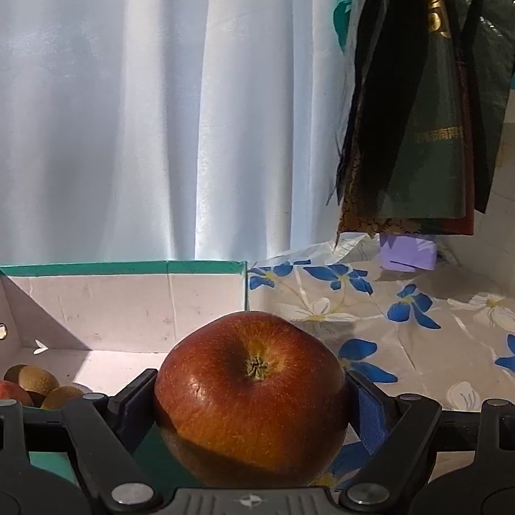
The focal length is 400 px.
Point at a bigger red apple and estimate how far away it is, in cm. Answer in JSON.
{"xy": [250, 397], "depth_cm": 10.4}
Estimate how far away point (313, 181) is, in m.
0.60
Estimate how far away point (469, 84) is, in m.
0.32
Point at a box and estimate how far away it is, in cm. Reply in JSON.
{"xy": [92, 325], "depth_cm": 41.2}
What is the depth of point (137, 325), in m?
0.41
